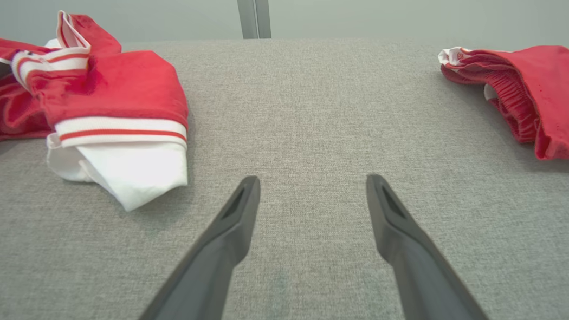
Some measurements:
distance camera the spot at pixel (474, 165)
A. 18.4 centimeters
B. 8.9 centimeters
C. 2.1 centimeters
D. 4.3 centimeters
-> A.
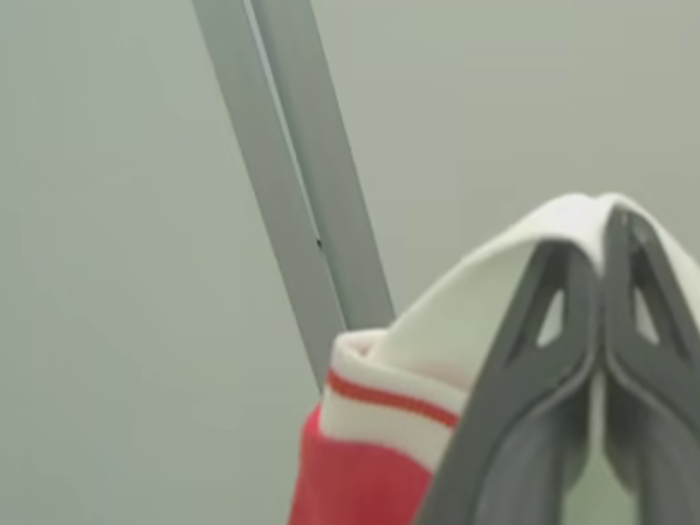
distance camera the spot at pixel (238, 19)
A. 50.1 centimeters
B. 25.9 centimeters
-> A.
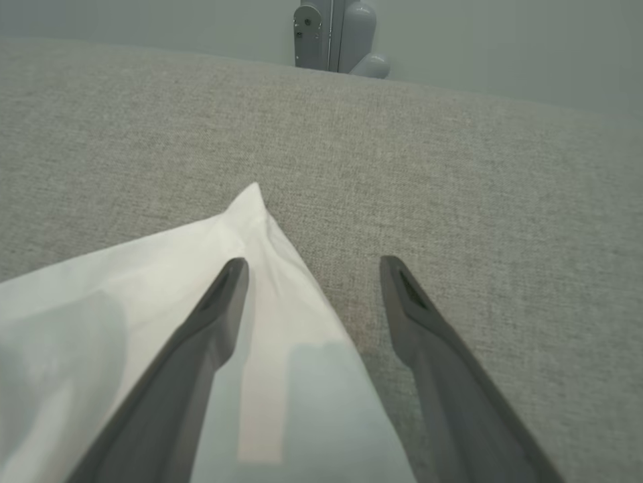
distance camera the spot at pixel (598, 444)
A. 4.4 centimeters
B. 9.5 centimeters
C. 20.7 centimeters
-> B.
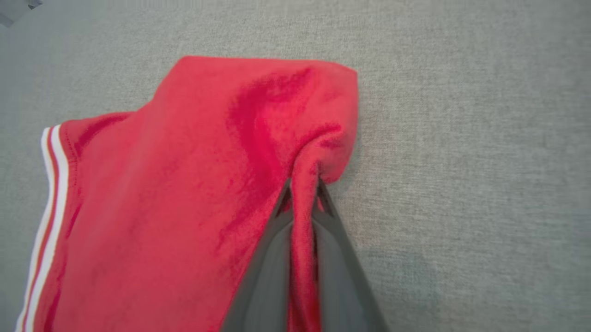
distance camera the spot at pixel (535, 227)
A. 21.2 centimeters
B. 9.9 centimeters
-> B.
